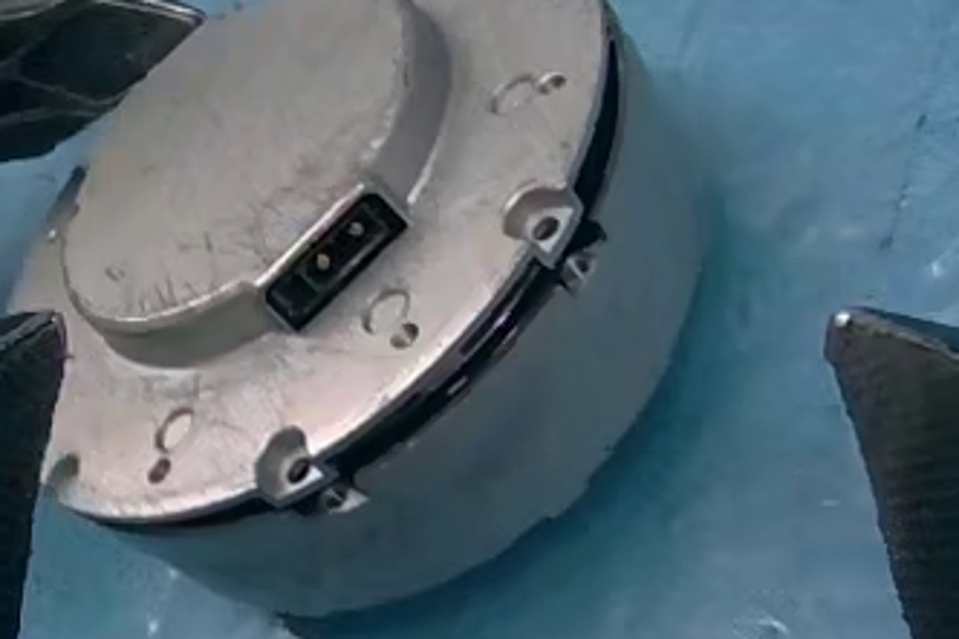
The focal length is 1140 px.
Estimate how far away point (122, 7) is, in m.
0.167
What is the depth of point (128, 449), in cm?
13.5
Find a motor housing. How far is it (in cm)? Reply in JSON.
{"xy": [564, 368], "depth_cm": 12.3}
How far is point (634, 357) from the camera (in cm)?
12.9
